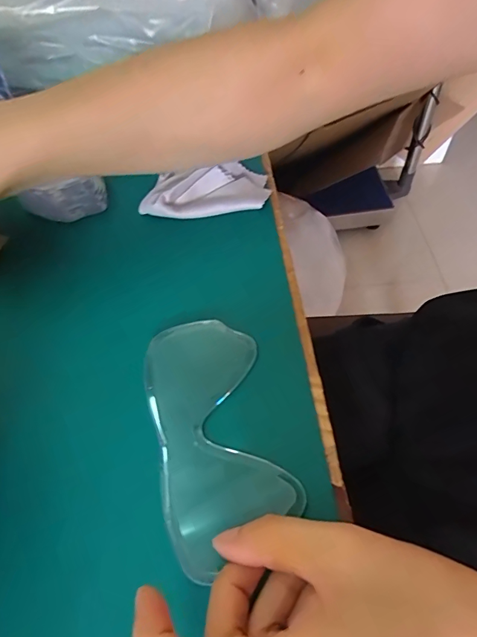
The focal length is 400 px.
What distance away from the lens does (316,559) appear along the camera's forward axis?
0.15 m

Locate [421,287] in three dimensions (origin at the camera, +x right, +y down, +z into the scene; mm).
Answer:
(557, -94, 1228)

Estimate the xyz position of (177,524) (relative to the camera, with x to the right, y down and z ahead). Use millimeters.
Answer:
(-29, 98, 192)

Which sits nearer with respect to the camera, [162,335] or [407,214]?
[162,335]

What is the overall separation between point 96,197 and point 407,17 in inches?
9.09

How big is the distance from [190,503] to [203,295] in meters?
0.20

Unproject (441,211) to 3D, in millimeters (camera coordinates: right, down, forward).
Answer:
(653, -344, 1304)

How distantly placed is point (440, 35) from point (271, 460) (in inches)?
9.04

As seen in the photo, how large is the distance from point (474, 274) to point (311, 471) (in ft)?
3.96

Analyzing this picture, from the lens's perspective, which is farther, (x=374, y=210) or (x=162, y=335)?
(x=374, y=210)

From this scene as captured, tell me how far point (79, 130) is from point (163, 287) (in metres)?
0.16

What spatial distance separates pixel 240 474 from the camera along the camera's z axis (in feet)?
0.68

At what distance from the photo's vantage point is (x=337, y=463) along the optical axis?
0.21 m

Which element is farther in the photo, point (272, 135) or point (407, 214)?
point (407, 214)

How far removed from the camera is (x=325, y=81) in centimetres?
23.8

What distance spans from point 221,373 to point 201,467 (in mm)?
54

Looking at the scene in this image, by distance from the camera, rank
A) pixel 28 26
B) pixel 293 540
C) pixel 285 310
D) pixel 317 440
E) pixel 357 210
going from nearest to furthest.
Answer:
pixel 293 540 < pixel 317 440 < pixel 285 310 < pixel 28 26 < pixel 357 210

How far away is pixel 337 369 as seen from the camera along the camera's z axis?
393 mm

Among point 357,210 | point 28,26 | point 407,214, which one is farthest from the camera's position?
point 407,214

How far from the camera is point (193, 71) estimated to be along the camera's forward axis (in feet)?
0.74

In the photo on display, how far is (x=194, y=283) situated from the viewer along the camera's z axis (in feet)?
1.19

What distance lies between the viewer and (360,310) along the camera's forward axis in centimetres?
122.1

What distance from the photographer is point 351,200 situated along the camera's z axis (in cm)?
115.5
